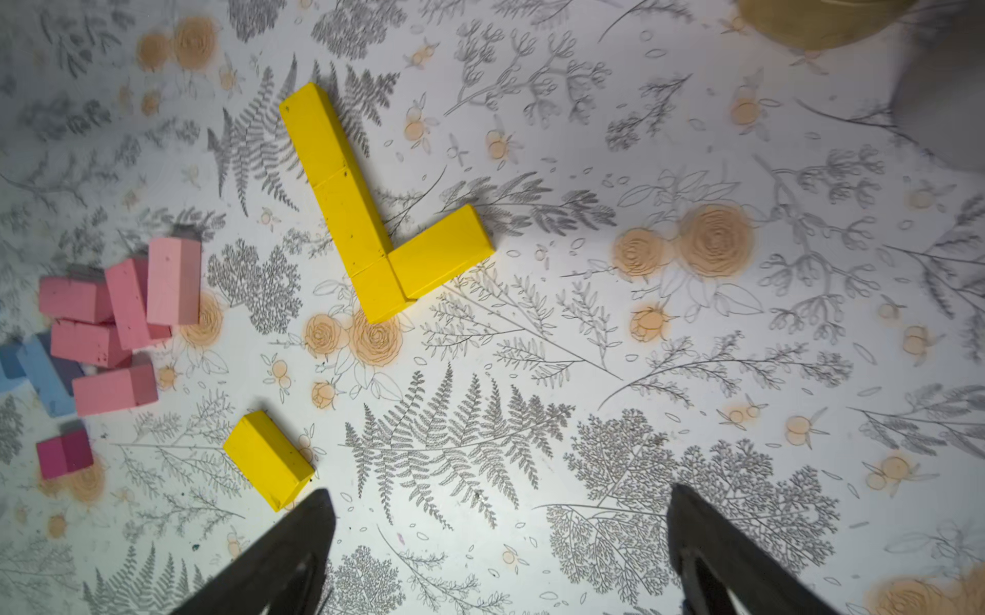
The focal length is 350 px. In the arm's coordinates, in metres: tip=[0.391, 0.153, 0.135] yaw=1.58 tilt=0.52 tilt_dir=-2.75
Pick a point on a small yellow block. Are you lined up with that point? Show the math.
Small yellow block: pixel (272, 464)
Spot straight below the gripper: (539, 401)
Offset right in the image ~ -0.184 m
Offset up in the image ~ -0.048 m
Image right, in the arm's axes = (cos(yaw), sin(yaw)) = (cos(1.58), sin(1.58)) = (-0.009, 1.000)
Image up, in the arm's axes = (-sin(yaw), cos(yaw)) = (-1.000, -0.009)
Move = offset right * image right + offset up * image up = -0.184 * (-0.009, 1.000) + (-0.048) * (-1.000, -0.009) = (0.050, -0.184) m
Goal = tip + move = (0.391, 0.153) + (0.050, -0.184) = (0.441, -0.031) m
Distance to move = sqrt(0.050**2 + (-0.184)**2) = 0.191 m
Lined up (within 0.02 m)? 0.191 >= 0.02, so no
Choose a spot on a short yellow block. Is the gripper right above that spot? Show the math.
Short yellow block: pixel (377, 289)
Spot straight below the gripper: (539, 401)
Offset right in the image ~ -0.101 m
Offset up in the image ~ 0.065 m
Image right, in the arm's axes = (cos(yaw), sin(yaw)) = (cos(1.58), sin(1.58)) = (-0.009, 1.000)
Image up, in the arm's axes = (-sin(yaw), cos(yaw)) = (-1.000, -0.009)
Move = offset right * image right + offset up * image up = -0.101 * (-0.009, 1.000) + 0.065 * (-1.000, -0.009) = (-0.064, -0.102) m
Goal = tip + move = (0.391, 0.153) + (-0.064, -0.102) = (0.327, 0.051) m
Distance to move = sqrt((-0.064)**2 + (-0.102)**2) = 0.120 m
Lined up (within 0.02 m)? 0.120 >= 0.02, so no
